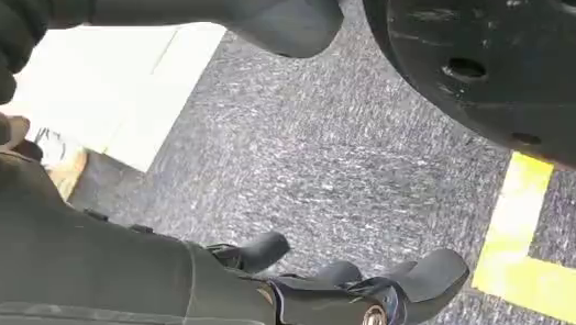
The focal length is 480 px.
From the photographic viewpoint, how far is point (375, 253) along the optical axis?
750mm

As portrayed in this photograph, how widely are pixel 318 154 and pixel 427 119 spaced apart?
0.786 feet

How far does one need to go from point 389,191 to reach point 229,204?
1.395 feet

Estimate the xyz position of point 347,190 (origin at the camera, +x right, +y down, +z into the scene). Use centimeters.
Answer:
(10.7, 4.9, 83.5)

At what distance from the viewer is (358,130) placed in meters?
0.867

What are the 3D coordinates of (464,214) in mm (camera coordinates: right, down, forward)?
(252, 75, 660)

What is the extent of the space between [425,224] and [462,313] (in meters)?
0.139

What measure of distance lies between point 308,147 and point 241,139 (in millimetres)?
233

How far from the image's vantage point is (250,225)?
99.8 cm

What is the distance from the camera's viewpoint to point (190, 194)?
1202mm

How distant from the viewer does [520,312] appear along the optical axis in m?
0.562

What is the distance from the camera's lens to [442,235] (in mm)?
674

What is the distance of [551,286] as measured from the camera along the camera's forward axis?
0.546m

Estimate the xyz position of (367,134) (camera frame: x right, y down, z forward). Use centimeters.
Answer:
(14.5, -5.1, 84.9)

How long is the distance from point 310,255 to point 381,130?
0.255m

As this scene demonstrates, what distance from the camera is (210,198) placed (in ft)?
3.729

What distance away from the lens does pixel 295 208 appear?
0.920 meters
